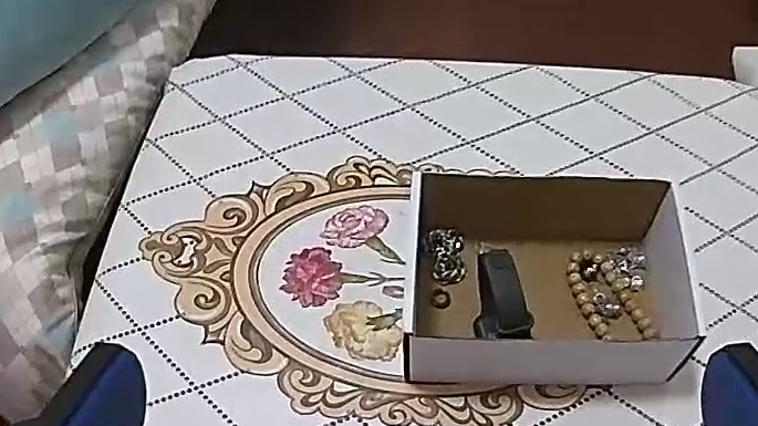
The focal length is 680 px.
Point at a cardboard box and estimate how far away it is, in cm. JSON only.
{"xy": [546, 219], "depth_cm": 47.8}
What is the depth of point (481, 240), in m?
0.496
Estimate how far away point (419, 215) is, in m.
0.459
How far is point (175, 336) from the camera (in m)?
0.439
